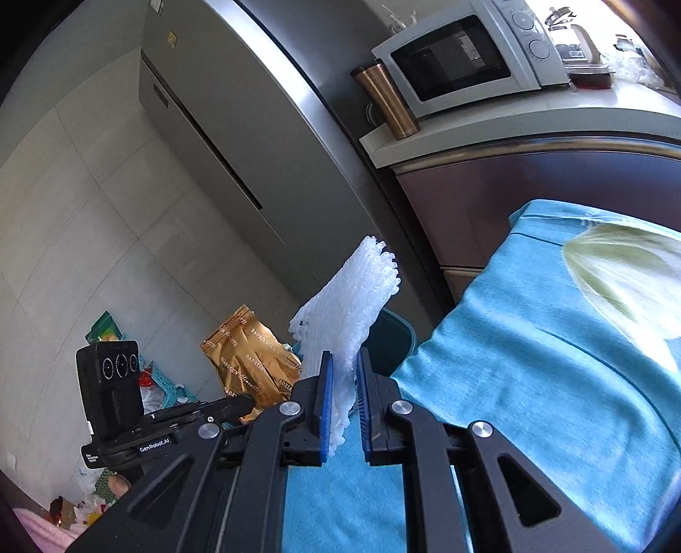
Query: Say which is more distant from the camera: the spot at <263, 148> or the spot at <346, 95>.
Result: the spot at <263, 148>
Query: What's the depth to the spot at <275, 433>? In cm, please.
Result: about 6 centimetres
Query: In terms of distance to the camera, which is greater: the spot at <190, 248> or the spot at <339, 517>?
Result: the spot at <190, 248>
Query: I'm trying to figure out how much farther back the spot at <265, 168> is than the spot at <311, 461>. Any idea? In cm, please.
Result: about 62 centimetres
